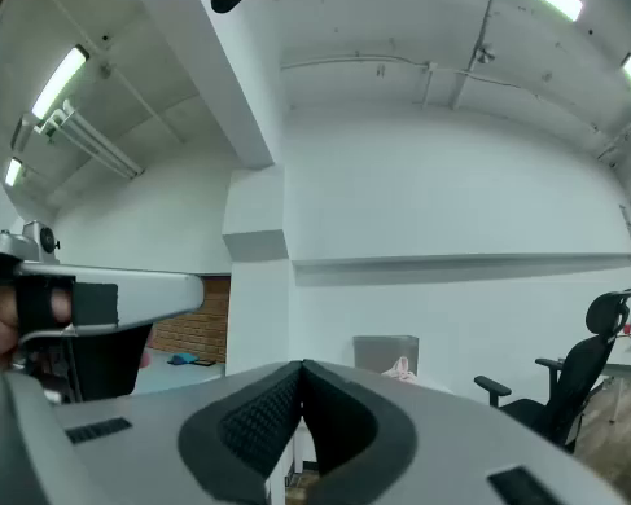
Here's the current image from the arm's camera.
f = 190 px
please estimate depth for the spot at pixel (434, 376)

1.0 m

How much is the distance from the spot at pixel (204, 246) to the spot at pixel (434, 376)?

1.9 m

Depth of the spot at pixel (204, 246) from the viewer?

1.4 m

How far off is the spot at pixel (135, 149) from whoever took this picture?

1.8 m

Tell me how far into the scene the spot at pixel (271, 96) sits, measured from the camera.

1.2 m

